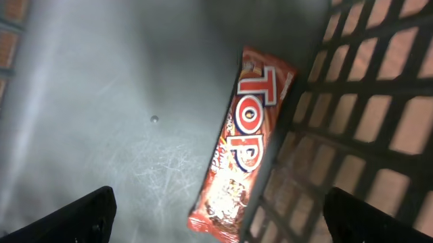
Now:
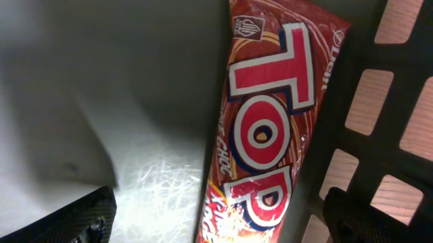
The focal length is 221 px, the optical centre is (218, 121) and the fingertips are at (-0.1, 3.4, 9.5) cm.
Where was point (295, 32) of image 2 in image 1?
[269, 71]
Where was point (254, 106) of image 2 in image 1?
[246, 100]
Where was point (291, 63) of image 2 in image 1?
[266, 83]
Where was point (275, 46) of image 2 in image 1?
[259, 75]
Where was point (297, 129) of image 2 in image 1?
[267, 116]
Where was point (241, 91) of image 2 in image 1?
[242, 92]
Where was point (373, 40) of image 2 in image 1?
[309, 80]
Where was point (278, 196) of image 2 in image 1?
[254, 152]
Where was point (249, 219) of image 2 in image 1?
[238, 162]
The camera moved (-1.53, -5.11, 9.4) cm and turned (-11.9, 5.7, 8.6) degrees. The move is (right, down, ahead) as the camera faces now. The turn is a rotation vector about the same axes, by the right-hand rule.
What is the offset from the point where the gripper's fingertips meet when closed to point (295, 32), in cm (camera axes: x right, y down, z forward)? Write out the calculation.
In image 1: (269, 71)
Lens distortion: small
Corrected for the turn = (269, 71) rotated by (11.9, -5.7, -8.6) degrees = (237, 15)
Disparity in x = 237 - 295 = -58 px
Pixels from centre = 237 - 218 = 19 px
Depth = (focal length * move right - pixels from centre * move ahead) / disparity = (221 * (-1.53) - 19 * 9.4) / (-58) = (-338.13 - 178.6) / (-58) = -516.73 / (-58) = 8.9 cm
Right of the camera = (x - centre x) * depth / focal length = (295 - 218) * 8.9 / 221 = 3.1 cm
Down from the camera = (y - centre y) * depth / focal length = (32 - 121) * 8.9 / 221 = -3.6 cm
From the fingertips = (right, down, depth) - fingertips = (3.1, -3.6, 8.9) - (-0.1, 3.4, 9.5) = (3.2, -7.0, -0.6) cm
Between the fingers? no
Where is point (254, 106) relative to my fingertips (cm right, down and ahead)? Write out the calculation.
In image 1: (246, 100)
Lens distortion: small
Corrected for the turn = (246, 100) rotated by (11.9, -5.7, -8.6) degrees = (218, 50)
Disparity in y = 50 - 106 = -56 px
Pixels from centre = 50 - 121 = -71 px
Depth = (focal length * move down - pixels from centre * move ahead) / disparity = (221 * (-5.11) - (-71) * 9.4) / (-56) = (-1129.31 - (-667.4)) / (-56) = -461.91 / (-56) = 8.2 cm
Right of the camera = (x - centre x) * depth / focal length = (254 - 218) * 8.2 / 221 = 1.3 cm
Down from the camera = (y - centre y) * depth / focal length = (106 - 121) * 8.2 / 221 = -0.6 cm
From the fingertips = (right, down, depth) - fingertips = (1.3, -0.6, 8.2) - (-0.1, 3.4, 9.5) = (1.4, -4.0, -1.3) cm
Between the fingers? no
